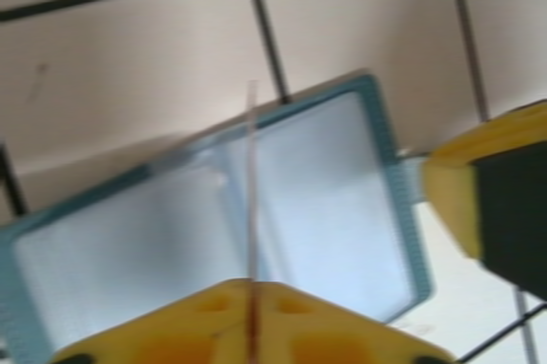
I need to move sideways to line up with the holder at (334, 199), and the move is 3 centimeters to the right.
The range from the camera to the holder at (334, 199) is 20 centimeters.
